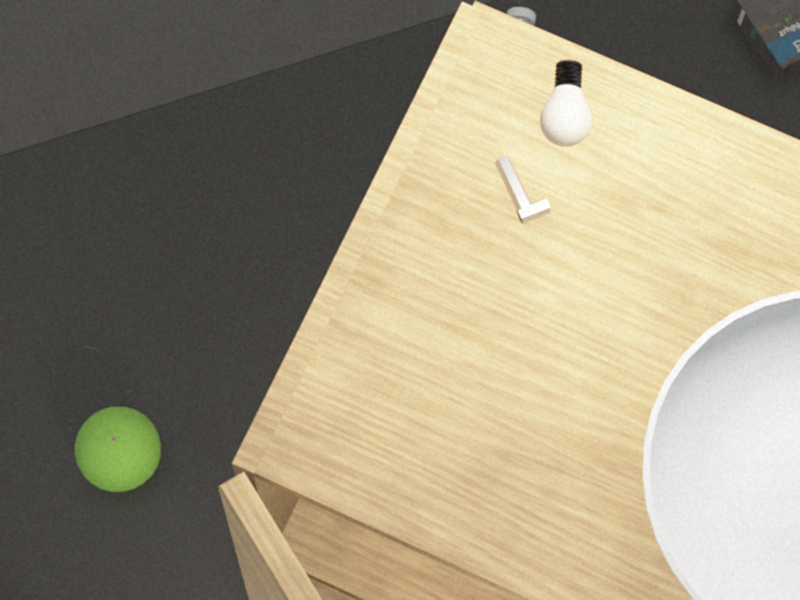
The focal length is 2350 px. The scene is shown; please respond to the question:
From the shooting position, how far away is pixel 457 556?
1105mm

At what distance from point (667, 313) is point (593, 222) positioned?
5.8 cm

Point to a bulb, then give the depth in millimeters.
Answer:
(566, 107), 1146 millimeters

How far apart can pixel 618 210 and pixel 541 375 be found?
93mm

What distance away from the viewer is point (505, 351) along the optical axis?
1.136 m

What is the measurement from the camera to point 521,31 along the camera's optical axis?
118.6 cm

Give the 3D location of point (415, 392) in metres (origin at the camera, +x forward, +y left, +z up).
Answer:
(1.129, -0.007, -0.044)

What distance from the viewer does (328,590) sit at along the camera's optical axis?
151.5cm

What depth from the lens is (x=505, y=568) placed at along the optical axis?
1.104 meters

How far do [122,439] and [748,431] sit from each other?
693 mm

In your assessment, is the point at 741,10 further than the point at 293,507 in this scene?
Yes

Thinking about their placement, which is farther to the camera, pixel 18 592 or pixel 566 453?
pixel 18 592

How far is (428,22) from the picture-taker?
1.871 meters

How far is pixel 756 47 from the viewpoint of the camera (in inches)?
73.35

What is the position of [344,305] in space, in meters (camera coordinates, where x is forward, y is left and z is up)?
(1.141, 0.027, -0.003)

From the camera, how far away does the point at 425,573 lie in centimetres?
131.1

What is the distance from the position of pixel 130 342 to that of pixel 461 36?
2.198 ft

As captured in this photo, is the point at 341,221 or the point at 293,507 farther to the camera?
the point at 341,221
